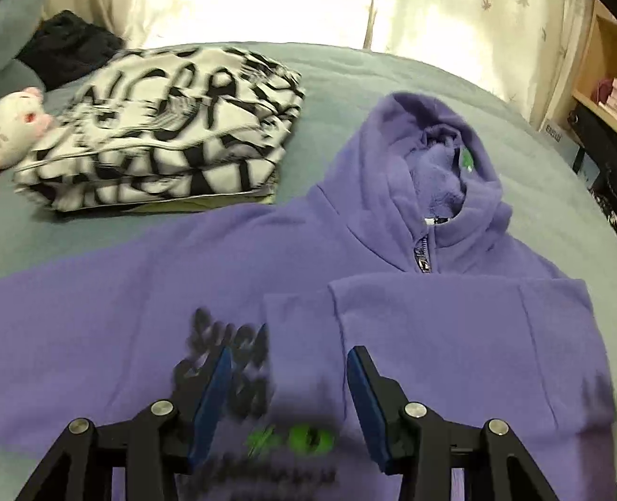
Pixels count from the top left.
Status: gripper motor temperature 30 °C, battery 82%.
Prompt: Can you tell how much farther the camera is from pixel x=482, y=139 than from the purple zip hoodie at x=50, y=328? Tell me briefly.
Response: Pixel x=482, y=139 is farther by 32.7 cm.

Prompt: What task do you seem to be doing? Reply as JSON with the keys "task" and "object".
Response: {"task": "folding clothes", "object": "purple hoodie"}

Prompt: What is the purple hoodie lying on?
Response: The purple hoodie is lying on a grey-green bed.

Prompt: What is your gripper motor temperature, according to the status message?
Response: The gripper motor temperature is 30 °C.

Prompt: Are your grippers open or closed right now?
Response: Both of the grippers in view are open.

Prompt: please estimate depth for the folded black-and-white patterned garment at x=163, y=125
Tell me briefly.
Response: Depth: 24.2 cm.

